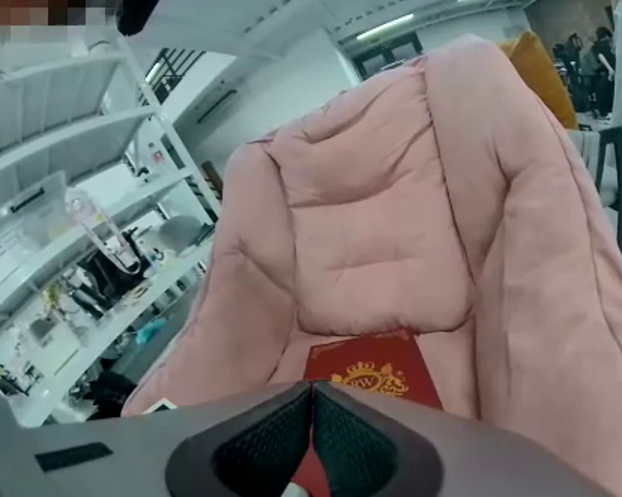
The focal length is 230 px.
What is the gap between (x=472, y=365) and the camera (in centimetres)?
23.9

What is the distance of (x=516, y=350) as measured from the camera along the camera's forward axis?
0.441 ft

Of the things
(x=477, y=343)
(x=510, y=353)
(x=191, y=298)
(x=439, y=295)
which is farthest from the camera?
(x=191, y=298)

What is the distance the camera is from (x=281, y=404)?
0.274 feet

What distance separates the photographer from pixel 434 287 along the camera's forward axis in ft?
1.118

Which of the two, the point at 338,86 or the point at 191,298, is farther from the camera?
the point at 338,86

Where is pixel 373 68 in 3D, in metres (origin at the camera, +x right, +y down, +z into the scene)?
(1.427, -4.253, 4.516)

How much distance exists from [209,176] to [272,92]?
2.145 metres

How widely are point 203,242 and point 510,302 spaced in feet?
4.410

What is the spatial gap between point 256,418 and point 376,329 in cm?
37.4

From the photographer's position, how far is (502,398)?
12.7 cm

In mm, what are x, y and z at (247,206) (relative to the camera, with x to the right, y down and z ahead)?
(-146, -98, 511)

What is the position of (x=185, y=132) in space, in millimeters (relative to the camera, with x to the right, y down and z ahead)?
(-3077, -2890, 4943)

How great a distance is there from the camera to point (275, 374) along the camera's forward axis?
1.288ft

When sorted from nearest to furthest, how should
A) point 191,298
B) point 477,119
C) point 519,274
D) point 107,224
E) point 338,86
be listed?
1. point 519,274
2. point 477,119
3. point 107,224
4. point 191,298
5. point 338,86

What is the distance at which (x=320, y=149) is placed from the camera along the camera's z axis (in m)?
0.452

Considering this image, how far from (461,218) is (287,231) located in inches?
13.87

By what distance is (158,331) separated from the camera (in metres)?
1.342

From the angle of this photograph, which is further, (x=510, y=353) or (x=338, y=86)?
(x=338, y=86)

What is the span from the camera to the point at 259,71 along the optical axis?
156.10 inches

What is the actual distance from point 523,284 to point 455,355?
0.544 feet

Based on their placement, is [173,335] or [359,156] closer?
[359,156]

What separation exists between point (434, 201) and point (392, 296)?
7.15 inches
